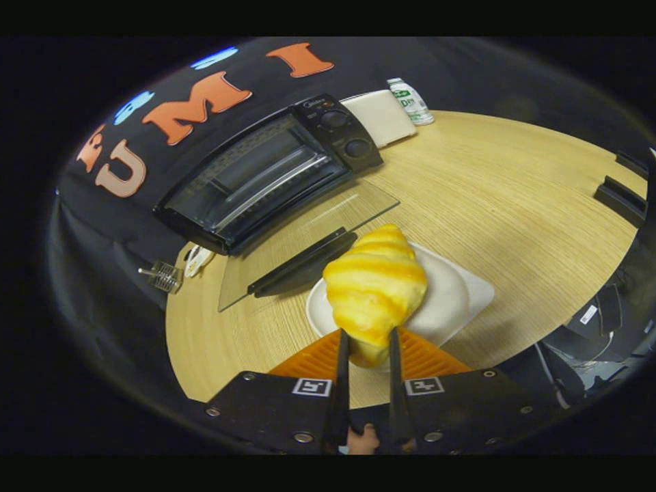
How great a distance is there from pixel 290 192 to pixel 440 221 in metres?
0.238

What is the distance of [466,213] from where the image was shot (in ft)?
0.642

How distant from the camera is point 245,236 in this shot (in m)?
0.376

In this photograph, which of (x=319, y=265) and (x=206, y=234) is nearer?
(x=319, y=265)

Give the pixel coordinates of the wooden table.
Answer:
[514, 197]

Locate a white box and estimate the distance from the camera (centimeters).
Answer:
(382, 115), 34.1 centimeters

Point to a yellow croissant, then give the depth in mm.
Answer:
[374, 283], 134 mm

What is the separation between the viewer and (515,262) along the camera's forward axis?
0.137 m

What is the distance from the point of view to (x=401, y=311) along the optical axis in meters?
0.129

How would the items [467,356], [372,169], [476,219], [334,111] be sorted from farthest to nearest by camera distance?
[372,169]
[334,111]
[476,219]
[467,356]

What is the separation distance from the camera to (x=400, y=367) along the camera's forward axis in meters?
0.085

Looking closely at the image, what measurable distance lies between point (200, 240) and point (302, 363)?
0.332 meters

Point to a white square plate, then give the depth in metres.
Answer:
(456, 301), 0.139 metres

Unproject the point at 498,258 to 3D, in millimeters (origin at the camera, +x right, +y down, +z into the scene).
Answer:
(142, 11, 149)

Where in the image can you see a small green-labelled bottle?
(410, 102)

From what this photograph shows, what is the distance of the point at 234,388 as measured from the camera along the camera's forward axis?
0.065 m

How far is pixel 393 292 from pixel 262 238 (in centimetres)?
31.4

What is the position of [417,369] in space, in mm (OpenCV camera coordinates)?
(38, 65, 81)

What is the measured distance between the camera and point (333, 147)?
11.79 inches

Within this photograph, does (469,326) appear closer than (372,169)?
Yes

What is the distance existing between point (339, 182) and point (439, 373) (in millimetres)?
321

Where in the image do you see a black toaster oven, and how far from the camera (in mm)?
(268, 171), 427 mm

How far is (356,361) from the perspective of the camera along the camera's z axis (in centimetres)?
12.7
